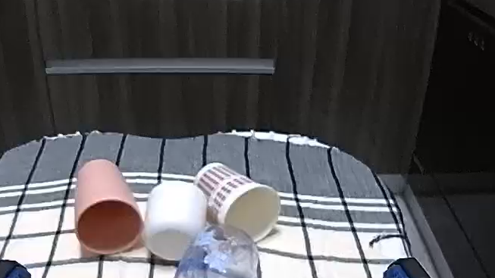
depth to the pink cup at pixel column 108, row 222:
20.6 in
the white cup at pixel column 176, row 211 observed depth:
18.9 in
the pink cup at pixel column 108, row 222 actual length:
4.4 in
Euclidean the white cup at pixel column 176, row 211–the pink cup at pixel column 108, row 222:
3.7 in
